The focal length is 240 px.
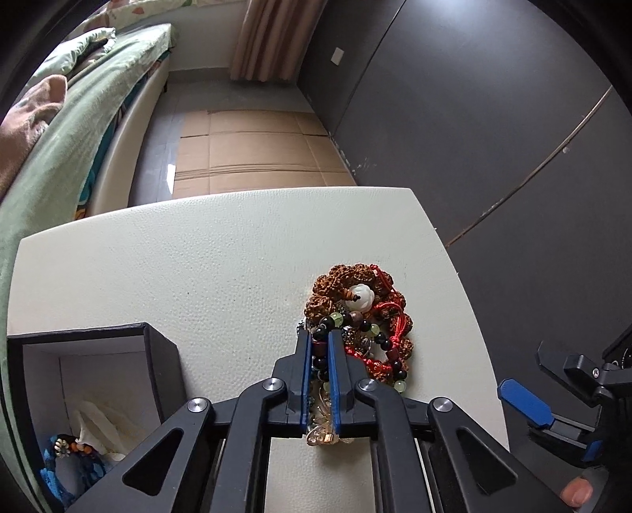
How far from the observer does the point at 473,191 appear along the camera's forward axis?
0.49 metres

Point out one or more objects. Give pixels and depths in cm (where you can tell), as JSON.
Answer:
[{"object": "dark wall panel", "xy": [494, 138], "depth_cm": 39.1}, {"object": "open black jewelry box", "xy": [91, 379]}, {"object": "white table", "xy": [198, 268], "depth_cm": 15.2}]

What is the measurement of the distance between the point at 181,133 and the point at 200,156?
8.27 inches

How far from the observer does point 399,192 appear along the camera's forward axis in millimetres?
254

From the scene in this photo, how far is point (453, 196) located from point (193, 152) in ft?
2.96

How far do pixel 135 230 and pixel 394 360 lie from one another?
20.8 cm

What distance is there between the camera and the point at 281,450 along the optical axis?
0.12 m

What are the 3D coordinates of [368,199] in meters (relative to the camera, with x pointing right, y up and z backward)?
(0.051, 0.075, -0.232)

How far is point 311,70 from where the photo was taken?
1.06m

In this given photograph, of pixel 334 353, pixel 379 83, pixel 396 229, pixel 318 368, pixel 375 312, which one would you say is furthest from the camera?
pixel 379 83

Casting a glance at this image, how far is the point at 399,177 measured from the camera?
71.7cm

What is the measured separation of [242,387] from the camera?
0.13m

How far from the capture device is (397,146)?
689mm

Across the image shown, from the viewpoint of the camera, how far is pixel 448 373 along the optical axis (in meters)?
0.18

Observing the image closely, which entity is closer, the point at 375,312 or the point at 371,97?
the point at 375,312

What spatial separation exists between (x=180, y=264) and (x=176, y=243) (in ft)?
0.06

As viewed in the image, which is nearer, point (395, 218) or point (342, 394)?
point (342, 394)

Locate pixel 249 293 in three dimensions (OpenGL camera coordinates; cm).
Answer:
(-4.6, -1.3, -15.8)
